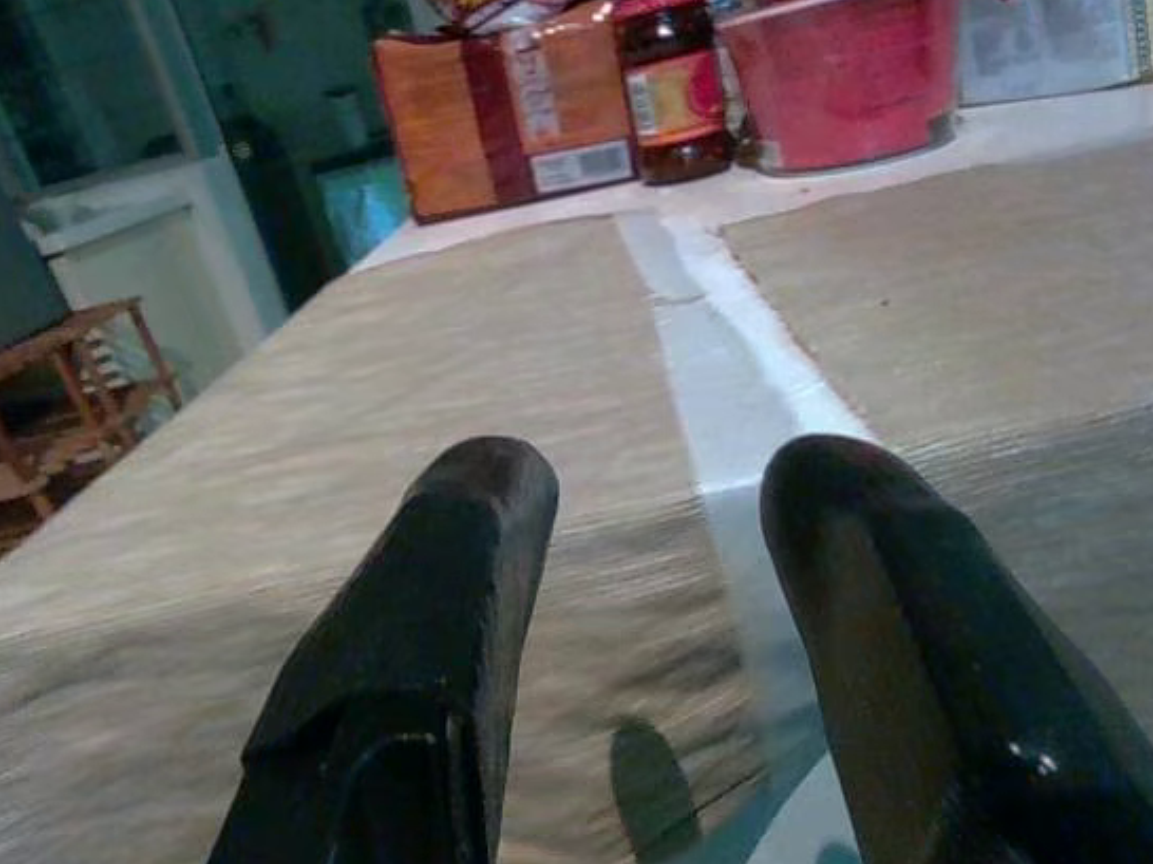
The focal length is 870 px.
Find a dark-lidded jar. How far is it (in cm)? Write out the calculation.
Pixel: (664, 30)
Edge pixels: (628, 92), (721, 77)
Apparent size = √((721 − 628)² + (92 − 77)²) = 94 px
Real size ≈ 5.5 cm
Distance = focal length × real size / apparent size = 870 × 5.5 / 94 = 50.9 cm
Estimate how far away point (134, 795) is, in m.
0.18
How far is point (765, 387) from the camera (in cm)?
20.8
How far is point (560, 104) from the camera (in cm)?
54.9
